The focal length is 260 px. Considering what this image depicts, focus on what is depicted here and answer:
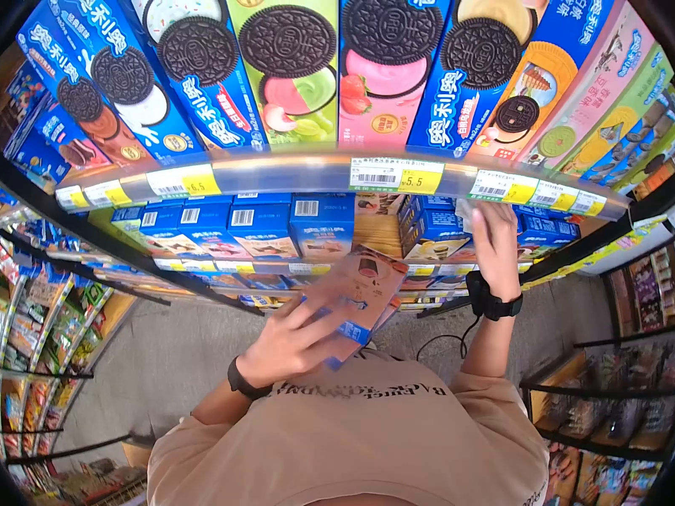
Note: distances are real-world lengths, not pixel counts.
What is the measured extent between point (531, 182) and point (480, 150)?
0.077 meters

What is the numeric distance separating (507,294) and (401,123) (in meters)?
0.263

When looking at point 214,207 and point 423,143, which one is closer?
point 423,143

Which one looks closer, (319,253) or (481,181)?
(481,181)

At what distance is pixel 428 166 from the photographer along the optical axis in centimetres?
19.7

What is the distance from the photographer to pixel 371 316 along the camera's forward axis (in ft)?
0.900

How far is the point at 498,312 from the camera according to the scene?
0.298 metres

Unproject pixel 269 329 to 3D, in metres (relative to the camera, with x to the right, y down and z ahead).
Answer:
(-0.076, 0.086, 0.276)

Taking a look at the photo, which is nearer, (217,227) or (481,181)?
(481,181)

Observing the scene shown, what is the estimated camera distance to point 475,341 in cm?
34.6

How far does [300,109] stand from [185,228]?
11.00 inches

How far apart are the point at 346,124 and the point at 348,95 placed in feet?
0.090

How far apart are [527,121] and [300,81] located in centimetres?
17.1

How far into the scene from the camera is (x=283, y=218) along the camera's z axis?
338 millimetres

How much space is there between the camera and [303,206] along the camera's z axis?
1.125 feet

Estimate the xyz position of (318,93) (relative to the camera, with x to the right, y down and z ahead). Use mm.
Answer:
(-11, -100, 140)

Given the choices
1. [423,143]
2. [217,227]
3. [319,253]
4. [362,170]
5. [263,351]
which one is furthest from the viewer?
[319,253]

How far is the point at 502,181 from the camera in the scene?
20.1cm

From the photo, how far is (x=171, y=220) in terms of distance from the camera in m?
0.339

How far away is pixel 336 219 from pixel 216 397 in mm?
295

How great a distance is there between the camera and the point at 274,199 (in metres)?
0.348

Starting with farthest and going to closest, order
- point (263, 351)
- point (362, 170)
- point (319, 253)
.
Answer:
point (319, 253) > point (263, 351) > point (362, 170)

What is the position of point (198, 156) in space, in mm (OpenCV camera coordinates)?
(-119, -82, 189)
